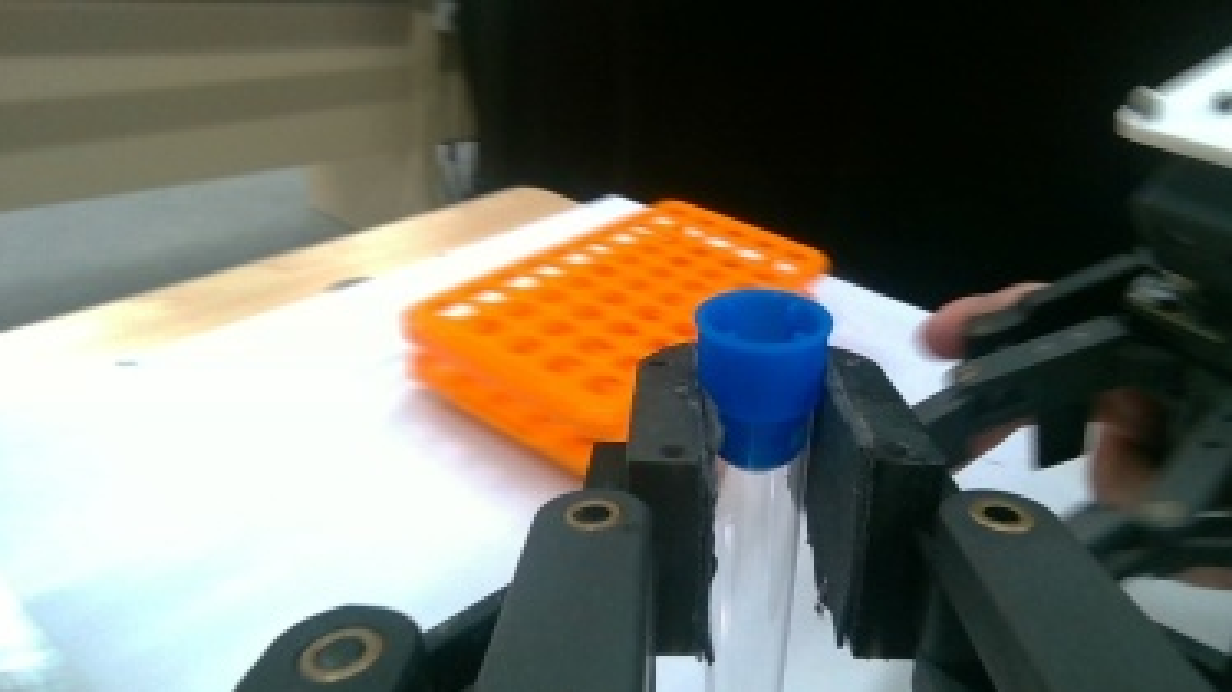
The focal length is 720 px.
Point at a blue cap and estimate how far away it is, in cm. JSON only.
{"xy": [772, 364], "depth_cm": 9.3}
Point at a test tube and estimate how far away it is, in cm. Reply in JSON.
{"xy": [779, 314], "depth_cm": 10.8}
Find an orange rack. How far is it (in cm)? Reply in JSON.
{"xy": [535, 337], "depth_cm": 32.6}
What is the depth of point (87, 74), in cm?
120.9
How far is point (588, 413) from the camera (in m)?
0.288
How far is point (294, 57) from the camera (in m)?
1.454
